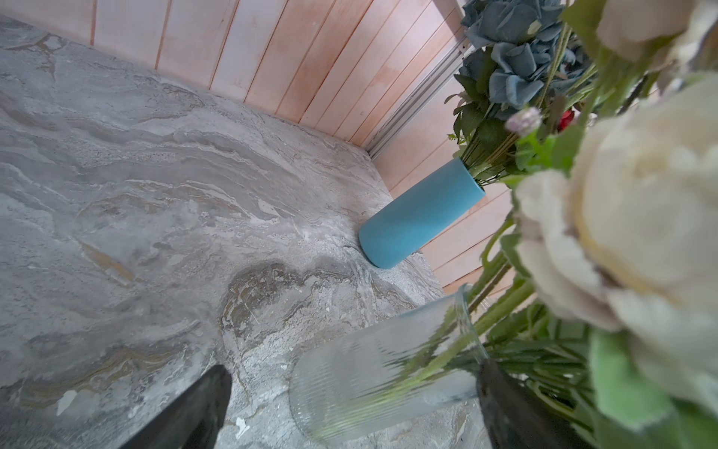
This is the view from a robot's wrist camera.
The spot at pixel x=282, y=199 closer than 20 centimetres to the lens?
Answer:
no
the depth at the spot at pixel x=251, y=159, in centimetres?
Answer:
about 39.9 centimetres
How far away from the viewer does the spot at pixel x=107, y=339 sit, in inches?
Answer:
about 7.5 inches
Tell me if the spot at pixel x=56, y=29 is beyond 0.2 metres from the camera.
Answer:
yes
